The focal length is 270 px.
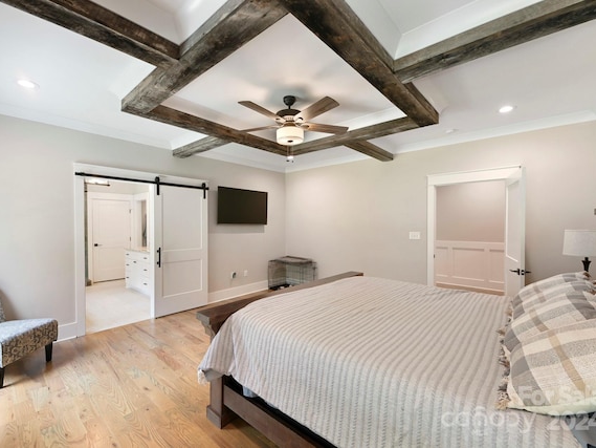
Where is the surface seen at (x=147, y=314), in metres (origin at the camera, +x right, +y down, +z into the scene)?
(-2.24, 1.33, 3.92)

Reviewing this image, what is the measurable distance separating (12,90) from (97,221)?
14.1 ft

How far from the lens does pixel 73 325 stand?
3.14 m

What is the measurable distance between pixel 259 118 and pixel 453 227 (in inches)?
189

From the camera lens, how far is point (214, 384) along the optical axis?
183cm

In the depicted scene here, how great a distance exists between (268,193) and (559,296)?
455cm

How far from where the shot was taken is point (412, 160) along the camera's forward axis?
13.5 ft

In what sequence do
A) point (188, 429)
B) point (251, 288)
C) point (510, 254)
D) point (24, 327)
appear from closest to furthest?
point (188, 429)
point (24, 327)
point (510, 254)
point (251, 288)

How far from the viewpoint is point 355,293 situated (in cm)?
230

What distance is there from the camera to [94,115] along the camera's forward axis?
9.69 feet

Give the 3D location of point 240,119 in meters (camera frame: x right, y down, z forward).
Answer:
(-0.66, -1.18, 3.02)

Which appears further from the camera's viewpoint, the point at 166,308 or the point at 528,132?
the point at 166,308

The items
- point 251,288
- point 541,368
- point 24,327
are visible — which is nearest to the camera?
point 541,368

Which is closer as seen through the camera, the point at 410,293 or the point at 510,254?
the point at 410,293

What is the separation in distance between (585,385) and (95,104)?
3.84 m

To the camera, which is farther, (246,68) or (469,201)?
(469,201)

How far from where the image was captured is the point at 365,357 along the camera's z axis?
123 centimetres

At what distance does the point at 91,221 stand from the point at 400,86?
6743 mm

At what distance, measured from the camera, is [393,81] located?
193 centimetres

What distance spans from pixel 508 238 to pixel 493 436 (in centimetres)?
311

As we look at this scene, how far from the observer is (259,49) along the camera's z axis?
183 centimetres

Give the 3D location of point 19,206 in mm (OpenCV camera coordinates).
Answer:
(-2987, -191, 2796)

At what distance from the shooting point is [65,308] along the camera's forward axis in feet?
10.2
